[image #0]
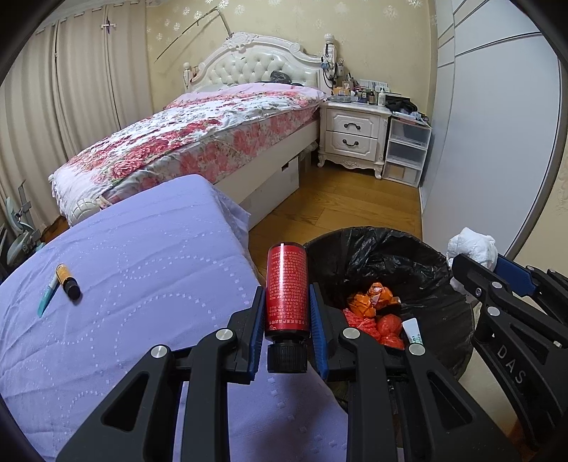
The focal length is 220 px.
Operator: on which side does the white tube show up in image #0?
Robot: right
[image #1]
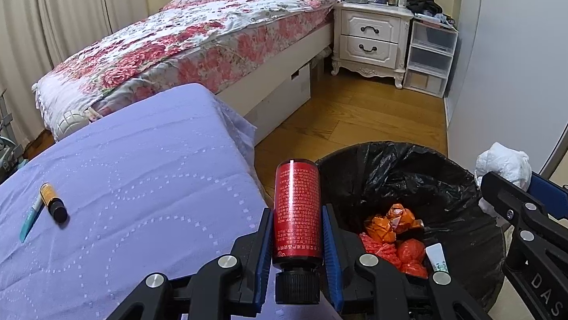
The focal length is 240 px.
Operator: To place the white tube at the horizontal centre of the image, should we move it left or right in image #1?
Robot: left
